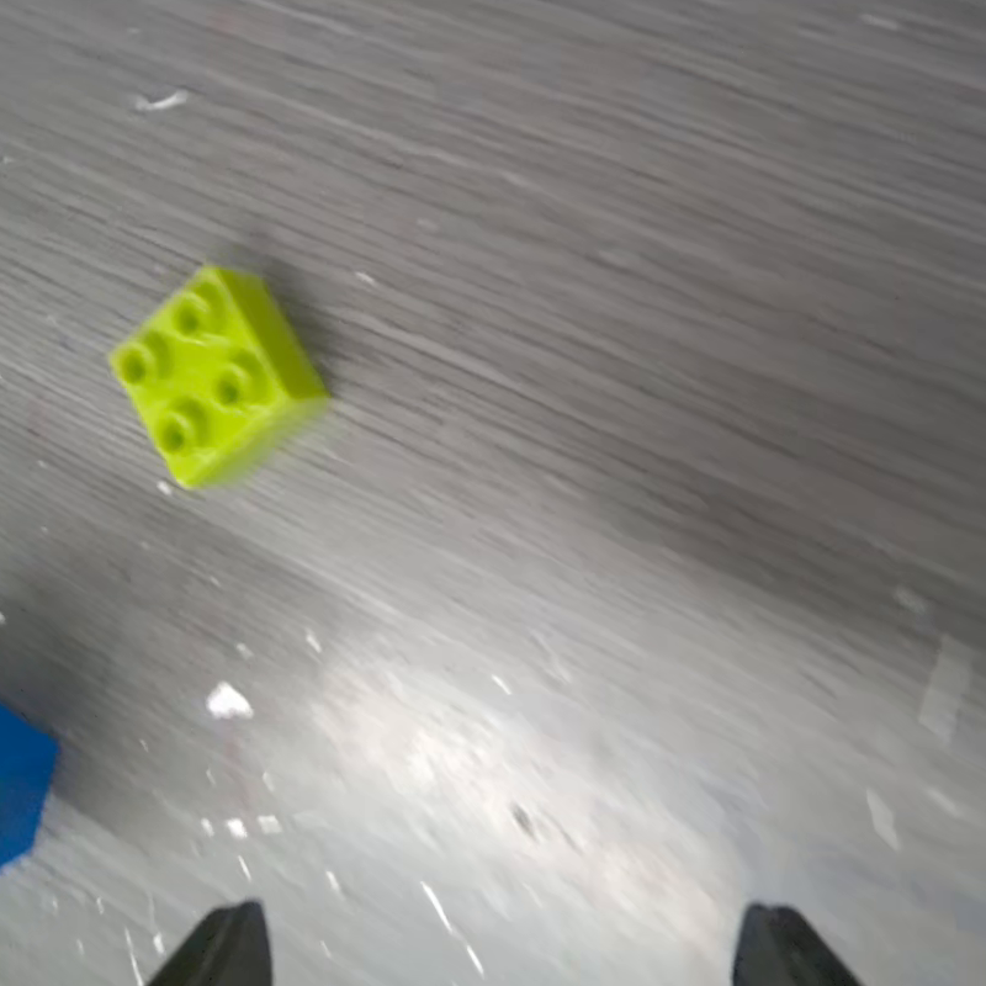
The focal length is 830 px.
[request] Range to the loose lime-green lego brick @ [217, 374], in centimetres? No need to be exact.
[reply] roughly 17 cm
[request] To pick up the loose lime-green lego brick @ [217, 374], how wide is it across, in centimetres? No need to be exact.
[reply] roughly 4 cm
